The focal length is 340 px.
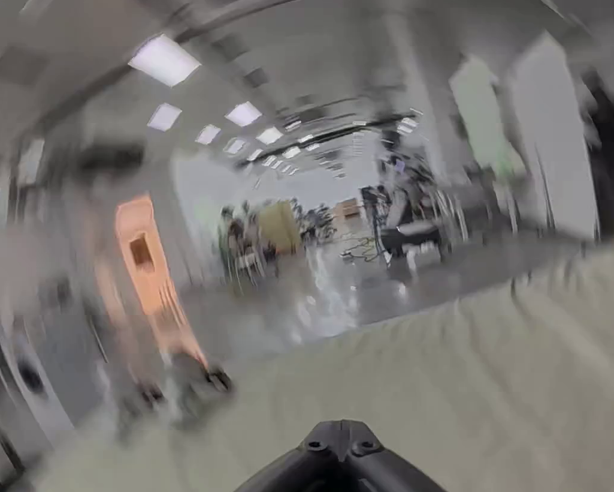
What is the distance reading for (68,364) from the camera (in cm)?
192.5

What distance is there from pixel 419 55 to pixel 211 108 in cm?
422.9

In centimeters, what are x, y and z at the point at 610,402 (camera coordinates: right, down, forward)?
(40.6, 20.4, 29.7)

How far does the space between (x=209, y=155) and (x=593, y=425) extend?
735.7 centimetres

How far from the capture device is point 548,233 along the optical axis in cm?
290.0

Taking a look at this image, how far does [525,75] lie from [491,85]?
0.91 meters

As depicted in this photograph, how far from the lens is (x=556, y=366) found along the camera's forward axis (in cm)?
43.2

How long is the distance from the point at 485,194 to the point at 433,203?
4.416 ft

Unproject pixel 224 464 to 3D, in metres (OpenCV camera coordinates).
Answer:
(-0.158, 0.383, 0.515)

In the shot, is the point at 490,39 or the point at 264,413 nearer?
the point at 264,413

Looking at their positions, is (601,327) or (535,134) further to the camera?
(535,134)

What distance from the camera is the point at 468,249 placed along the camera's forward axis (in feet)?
10.99

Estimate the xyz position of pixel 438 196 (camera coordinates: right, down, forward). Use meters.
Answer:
(1.612, -0.635, 3.970)

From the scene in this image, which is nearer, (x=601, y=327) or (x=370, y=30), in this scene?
(x=601, y=327)

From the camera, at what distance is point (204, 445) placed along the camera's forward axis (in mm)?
594

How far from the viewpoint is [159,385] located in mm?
871

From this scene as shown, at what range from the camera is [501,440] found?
0.34m

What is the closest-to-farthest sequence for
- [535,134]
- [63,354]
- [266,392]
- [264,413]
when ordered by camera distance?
[264,413] → [266,392] → [63,354] → [535,134]

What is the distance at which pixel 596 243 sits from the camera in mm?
2099

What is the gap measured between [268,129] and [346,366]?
21.848 ft

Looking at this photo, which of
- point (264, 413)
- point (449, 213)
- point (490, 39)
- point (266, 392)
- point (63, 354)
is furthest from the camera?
point (490, 39)

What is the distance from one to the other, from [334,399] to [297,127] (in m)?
6.67

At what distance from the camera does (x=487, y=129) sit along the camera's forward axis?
11.634 ft
